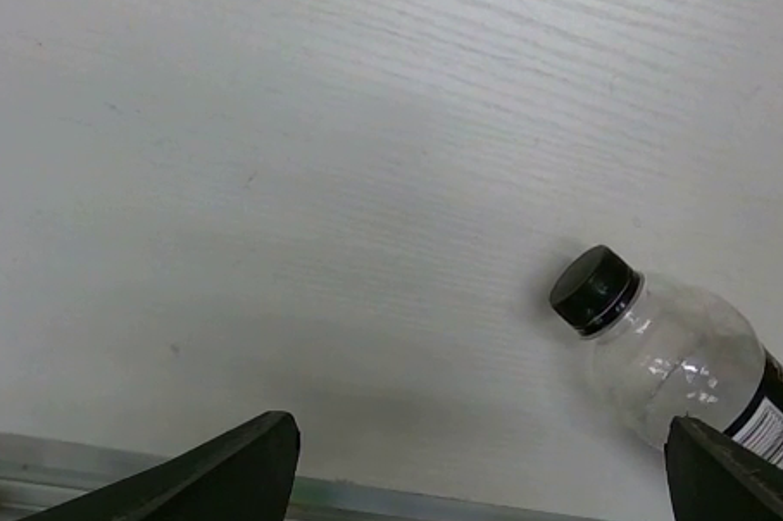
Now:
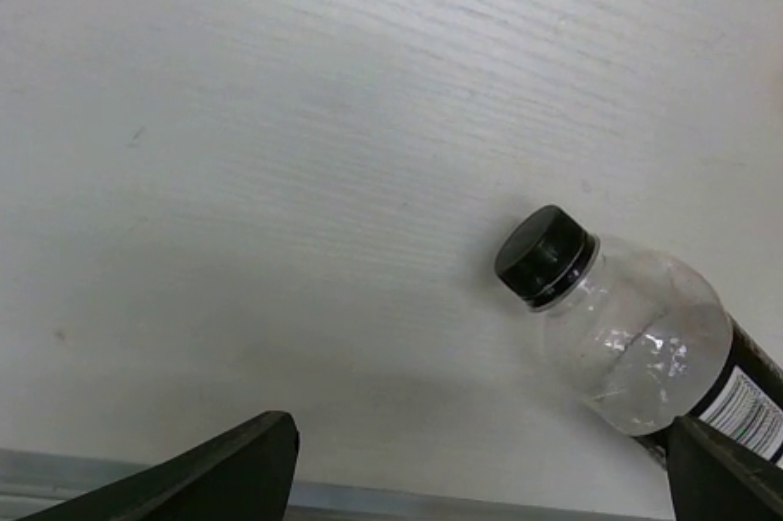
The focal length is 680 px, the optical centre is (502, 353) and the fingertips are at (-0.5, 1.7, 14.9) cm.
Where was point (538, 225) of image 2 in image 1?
[589, 263]
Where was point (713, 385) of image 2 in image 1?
[744, 410]
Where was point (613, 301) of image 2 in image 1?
[656, 332]
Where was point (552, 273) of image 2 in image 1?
[601, 305]
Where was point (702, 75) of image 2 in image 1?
[742, 123]
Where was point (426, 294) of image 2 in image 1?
[490, 321]
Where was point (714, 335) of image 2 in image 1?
[748, 365]
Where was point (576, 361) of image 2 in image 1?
[622, 386]
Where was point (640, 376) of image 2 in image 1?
[679, 402]
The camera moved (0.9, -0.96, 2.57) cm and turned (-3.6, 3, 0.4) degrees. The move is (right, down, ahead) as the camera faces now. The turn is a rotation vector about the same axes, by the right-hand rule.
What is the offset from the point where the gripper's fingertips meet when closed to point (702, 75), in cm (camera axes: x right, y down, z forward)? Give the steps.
Same point in image 1: (742, 123)
Lens distortion: small
With the camera's turn undone = (742, 123) rotated by (3.6, -3, -0.4) degrees = (706, 77)
Disparity in x = 706 - 702 = 4 px, too small to triangulate
Estimated depth ≈ 23.4 cm
Right of the camera ≈ 7.0 cm
Down from the camera ≈ -9.7 cm
From the fingertips = (right, down, depth) - fingertips = (7.0, -9.7, 23.4) - (-0.5, 1.7, 14.9) = (7.5, -11.4, 8.5) cm
If I closed now, would that point be between the fingertips? no
